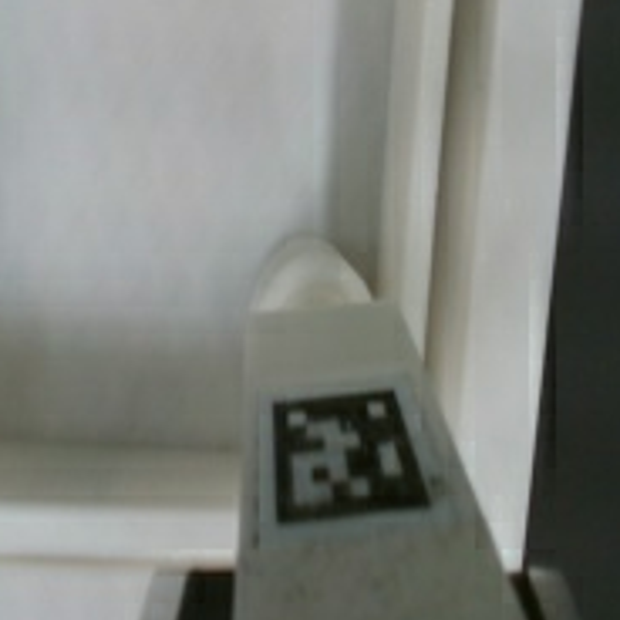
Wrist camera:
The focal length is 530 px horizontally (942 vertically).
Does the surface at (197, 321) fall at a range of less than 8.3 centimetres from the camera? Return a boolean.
False

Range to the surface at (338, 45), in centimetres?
Approximately 14.1 centimetres.

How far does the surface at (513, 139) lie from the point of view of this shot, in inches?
The depth is 4.8 inches.

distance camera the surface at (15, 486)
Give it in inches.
Maybe 4.6 inches.

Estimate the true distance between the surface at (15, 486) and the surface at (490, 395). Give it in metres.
approx 0.109 metres

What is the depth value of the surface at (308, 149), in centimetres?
14.2 centimetres.

